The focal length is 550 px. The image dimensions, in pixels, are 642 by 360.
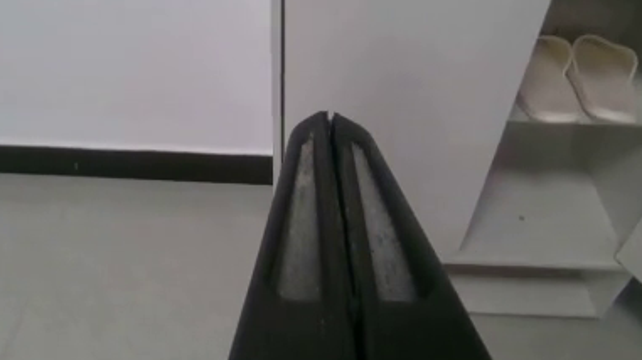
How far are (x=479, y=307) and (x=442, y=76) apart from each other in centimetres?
46.3

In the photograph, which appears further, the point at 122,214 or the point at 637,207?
the point at 122,214

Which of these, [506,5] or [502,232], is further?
[502,232]

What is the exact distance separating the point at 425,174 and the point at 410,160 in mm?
31

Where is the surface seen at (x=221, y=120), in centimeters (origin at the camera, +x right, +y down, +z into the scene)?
(-17.4, -10.4, 94.2)

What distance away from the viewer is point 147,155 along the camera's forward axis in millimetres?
986

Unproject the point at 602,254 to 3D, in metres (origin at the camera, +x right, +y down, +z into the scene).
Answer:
(0.394, 0.105, 0.801)

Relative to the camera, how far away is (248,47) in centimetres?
83.6

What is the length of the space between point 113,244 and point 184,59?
344 millimetres

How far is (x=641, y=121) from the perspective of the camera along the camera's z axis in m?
0.68

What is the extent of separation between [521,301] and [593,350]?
12.2 centimetres

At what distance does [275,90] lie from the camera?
553 mm

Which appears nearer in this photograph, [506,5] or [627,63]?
[506,5]

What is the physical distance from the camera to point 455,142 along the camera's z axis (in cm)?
62.0

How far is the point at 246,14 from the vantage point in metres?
0.80

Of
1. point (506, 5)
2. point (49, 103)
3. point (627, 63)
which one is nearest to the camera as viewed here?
point (506, 5)

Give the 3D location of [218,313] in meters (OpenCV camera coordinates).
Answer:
(-0.162, 0.209, 0.858)

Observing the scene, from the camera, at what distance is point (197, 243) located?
37.25 inches

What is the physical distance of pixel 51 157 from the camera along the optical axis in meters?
0.98

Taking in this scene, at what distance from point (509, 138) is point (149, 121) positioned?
2.040ft

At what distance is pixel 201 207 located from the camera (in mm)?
997

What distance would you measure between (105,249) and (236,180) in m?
0.27

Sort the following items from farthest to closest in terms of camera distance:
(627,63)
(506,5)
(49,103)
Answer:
(49,103) → (627,63) → (506,5)
